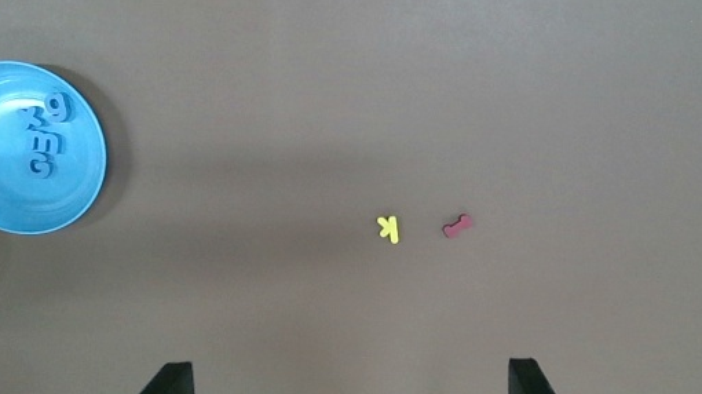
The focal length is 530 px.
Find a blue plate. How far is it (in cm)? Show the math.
Position in the image: (24, 142)
Opposite edges: (24, 64), (24, 233)
Size in pixels = 233 - 64 = 169 px
Real size ≈ 19.6 cm
Depth = focal length · real size / size in pixels = 530 · 19.6 / 169 = 61.5 cm
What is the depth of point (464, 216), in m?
0.634
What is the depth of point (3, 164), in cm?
61.7
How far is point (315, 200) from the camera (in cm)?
63.4
